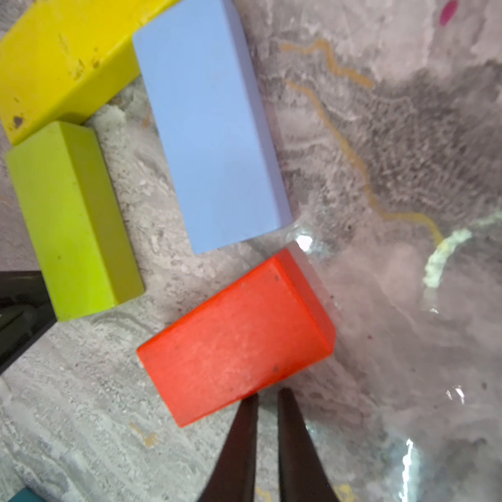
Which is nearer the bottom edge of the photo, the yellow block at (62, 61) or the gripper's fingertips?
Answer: the gripper's fingertips
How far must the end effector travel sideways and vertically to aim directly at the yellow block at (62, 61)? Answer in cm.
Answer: left 6.4 / up 9.7
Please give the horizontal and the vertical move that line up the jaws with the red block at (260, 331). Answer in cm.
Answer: left 0.2 / up 3.2
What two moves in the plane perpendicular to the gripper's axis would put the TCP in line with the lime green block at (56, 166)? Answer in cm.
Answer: left 7.0 / up 6.8
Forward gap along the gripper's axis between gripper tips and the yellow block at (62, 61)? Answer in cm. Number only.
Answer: 3.9
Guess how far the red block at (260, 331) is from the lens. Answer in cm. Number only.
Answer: 8.0
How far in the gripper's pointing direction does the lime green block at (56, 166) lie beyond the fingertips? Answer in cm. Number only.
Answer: 3.2
